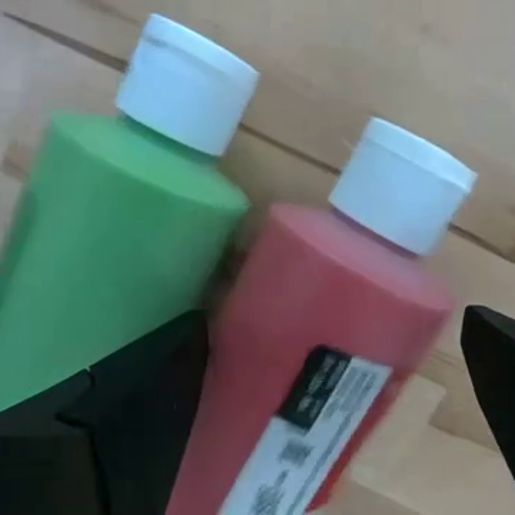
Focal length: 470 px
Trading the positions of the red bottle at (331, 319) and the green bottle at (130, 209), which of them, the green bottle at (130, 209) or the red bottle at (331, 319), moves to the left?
the red bottle
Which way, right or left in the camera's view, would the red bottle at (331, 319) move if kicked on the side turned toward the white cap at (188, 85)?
right
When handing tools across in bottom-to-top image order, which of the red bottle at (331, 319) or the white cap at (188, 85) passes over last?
the white cap
